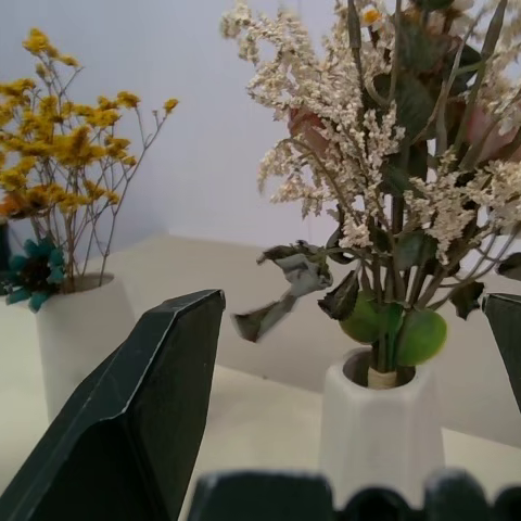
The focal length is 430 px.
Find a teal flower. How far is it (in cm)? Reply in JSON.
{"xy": [35, 277], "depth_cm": 27.8}
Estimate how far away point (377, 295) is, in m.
0.175
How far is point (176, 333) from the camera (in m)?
0.072
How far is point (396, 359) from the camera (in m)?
0.185
